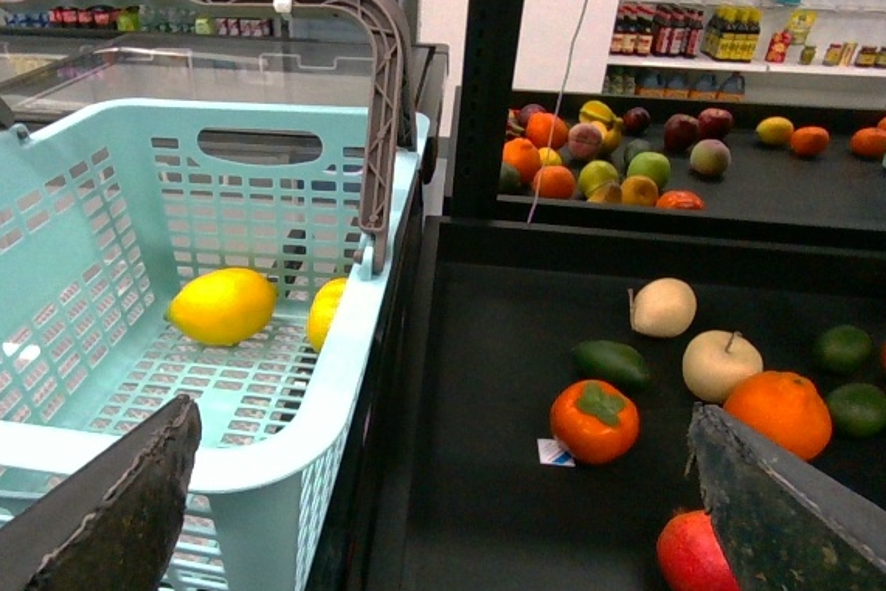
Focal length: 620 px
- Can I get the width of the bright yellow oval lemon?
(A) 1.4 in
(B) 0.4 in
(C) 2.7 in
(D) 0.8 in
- C
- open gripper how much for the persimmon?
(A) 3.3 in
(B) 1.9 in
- A
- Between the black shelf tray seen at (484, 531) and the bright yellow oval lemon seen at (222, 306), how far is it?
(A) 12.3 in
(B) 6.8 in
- A
